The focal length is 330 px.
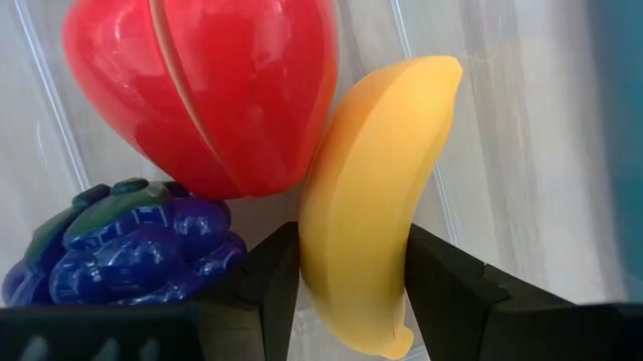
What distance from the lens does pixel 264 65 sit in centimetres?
6.5

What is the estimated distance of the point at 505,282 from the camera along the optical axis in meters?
0.066

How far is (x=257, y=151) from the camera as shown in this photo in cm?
7.5

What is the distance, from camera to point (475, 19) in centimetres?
12.2

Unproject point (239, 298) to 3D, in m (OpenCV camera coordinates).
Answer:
(-0.016, 0.021, 0.061)

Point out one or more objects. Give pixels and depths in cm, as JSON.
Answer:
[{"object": "banana", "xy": [377, 191], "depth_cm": 8.7}]

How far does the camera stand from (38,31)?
0.099 meters

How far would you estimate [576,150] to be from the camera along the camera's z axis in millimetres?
134

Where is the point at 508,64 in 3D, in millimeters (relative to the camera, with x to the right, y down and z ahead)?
(72, -46, 126)

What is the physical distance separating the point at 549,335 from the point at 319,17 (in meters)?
0.070

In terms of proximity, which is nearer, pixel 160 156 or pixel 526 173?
pixel 160 156

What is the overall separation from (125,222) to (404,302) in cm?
9.1

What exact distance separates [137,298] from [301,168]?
0.152 ft

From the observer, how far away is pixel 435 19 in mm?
119

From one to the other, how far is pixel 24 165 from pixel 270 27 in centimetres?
9.5

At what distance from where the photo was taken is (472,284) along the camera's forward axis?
0.215ft
